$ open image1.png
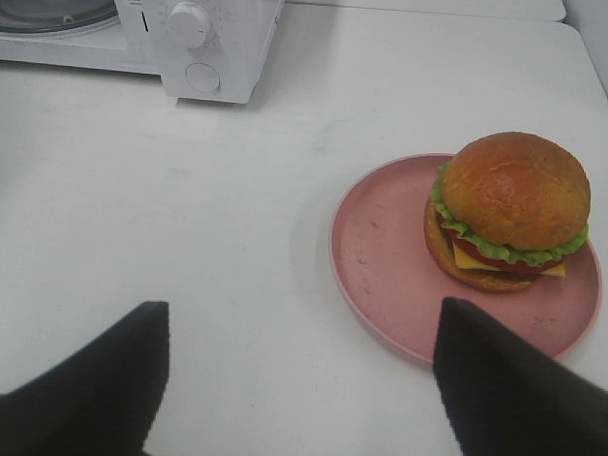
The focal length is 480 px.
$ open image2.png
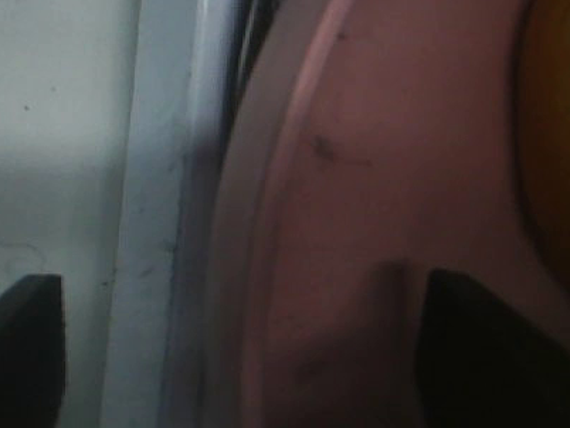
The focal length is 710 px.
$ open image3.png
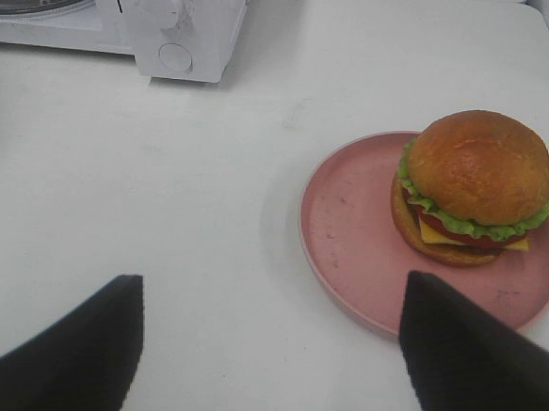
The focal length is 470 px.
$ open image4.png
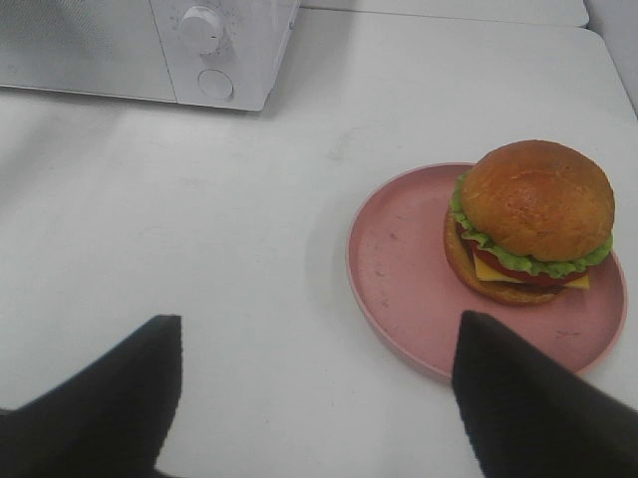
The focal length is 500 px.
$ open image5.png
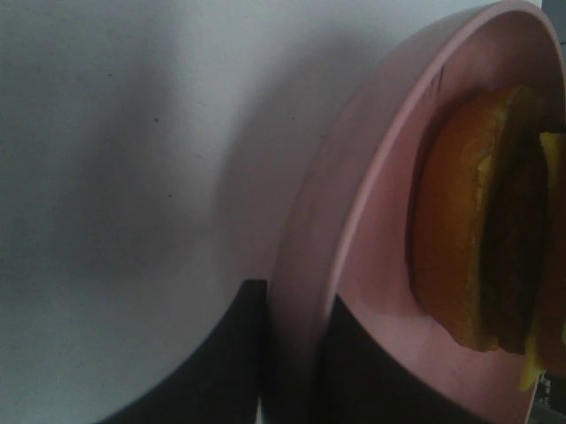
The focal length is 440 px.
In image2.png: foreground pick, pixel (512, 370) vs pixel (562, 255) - Pixel (512, 370)
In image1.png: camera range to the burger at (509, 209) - 339mm
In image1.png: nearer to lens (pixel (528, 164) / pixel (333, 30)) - Pixel (528, 164)
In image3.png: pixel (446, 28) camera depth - 605mm
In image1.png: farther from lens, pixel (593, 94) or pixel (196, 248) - Pixel (593, 94)
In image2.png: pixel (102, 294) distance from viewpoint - 167mm
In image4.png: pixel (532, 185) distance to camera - 343mm
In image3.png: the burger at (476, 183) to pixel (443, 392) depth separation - 239mm
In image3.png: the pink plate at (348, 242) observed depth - 409mm
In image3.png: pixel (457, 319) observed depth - 94mm
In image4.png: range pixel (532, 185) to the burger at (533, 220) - 24mm
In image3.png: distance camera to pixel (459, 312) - 96mm
